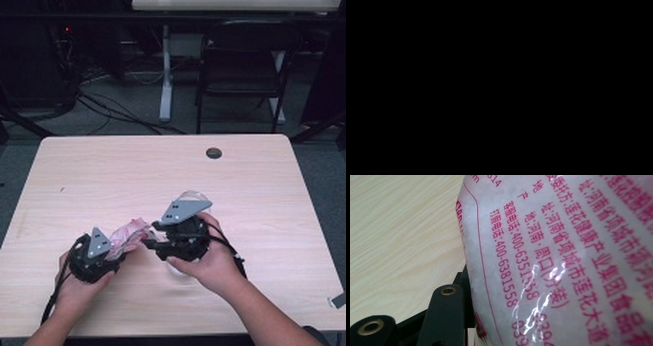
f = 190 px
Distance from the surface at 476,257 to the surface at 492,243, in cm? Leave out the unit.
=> 1.0
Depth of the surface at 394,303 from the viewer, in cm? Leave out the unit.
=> 14.8
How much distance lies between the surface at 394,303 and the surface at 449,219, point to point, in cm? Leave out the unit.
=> 9.2
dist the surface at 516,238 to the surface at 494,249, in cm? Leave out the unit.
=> 1.2
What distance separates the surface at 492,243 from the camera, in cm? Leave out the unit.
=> 9.1
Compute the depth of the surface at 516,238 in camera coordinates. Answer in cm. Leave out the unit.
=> 8.5
